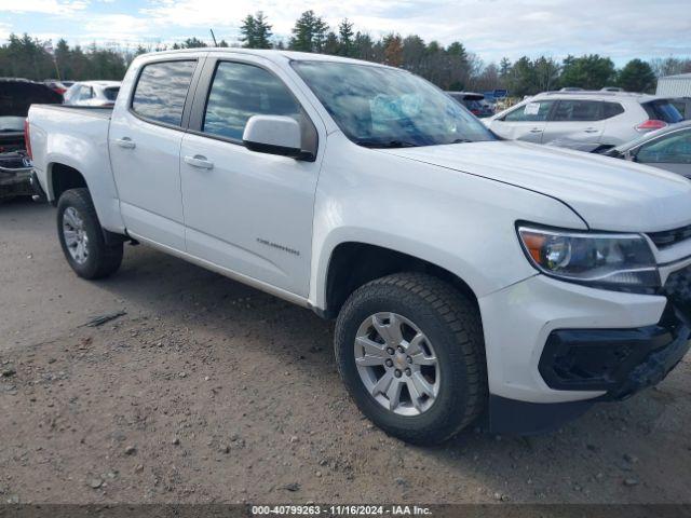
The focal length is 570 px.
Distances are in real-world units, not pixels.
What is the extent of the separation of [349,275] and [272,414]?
2.81ft

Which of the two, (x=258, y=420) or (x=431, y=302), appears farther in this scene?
(x=258, y=420)

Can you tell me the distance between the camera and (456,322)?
2.45 m

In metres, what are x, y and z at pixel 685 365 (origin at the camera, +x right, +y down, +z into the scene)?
(2.20, 0.69, 3.69)

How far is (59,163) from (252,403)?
10.0ft

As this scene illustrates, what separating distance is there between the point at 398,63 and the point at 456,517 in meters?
63.7

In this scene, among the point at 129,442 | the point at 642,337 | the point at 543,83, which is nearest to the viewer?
the point at 642,337

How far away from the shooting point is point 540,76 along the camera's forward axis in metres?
49.8

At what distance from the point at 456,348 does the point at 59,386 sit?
2296mm

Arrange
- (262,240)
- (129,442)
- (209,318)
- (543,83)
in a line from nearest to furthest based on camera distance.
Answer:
(129,442) < (262,240) < (209,318) < (543,83)

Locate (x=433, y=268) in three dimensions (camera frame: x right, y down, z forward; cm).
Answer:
(43, 4, 276)

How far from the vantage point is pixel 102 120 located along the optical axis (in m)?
4.45

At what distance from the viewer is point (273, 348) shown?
383cm

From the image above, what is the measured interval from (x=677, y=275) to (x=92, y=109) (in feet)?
16.0

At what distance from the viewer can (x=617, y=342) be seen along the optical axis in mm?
2178

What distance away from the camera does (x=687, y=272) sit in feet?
8.03

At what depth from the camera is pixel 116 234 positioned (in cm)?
466

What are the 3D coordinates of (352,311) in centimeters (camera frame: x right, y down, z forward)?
(3, 26, 282)

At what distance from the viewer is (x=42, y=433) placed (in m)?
2.84

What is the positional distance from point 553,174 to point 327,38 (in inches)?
2411

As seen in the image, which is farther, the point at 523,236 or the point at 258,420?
the point at 258,420

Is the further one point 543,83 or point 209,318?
point 543,83

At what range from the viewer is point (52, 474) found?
255 cm
